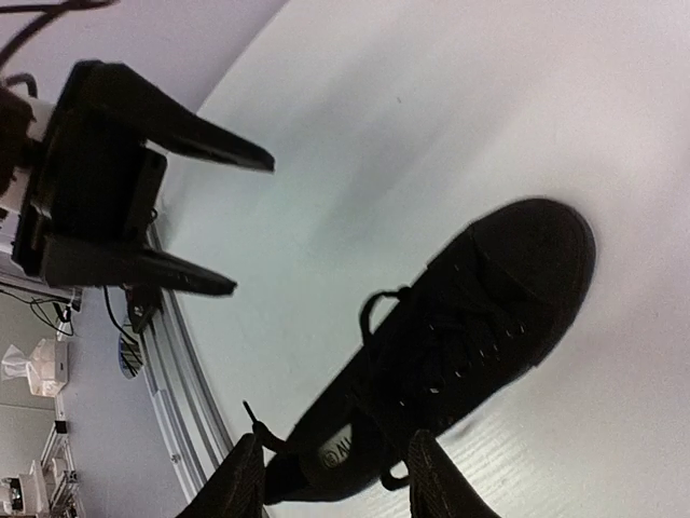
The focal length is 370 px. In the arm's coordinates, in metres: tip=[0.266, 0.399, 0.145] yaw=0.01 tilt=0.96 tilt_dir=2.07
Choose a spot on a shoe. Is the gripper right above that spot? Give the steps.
Shoe: pixel (497, 299)
Where the gripper would land: (455, 415)
Offset right in the image ≈ 0.028 m
Offset up in the image ≈ 0.058 m
Image right, in the arm's axes = (cos(yaw), sin(yaw)) = (cos(0.01), sin(0.01)) = (1.000, 0.010)
Image up, in the arm's axes = (-sin(yaw), cos(yaw)) = (-0.010, 1.000)
Move = offset right · image right + offset up · image up = 0.028 · (1.000, 0.010) + 0.058 · (-0.010, 1.000) = (0.027, 0.058) m
Target = tip + move = (0.266, 0.399) + (0.027, 0.058) = (0.293, 0.457) m
Length of the move = √(0.027² + 0.058²) = 0.064 m
Lined up (within 0.02 m)? 0.064 ≥ 0.02, so no
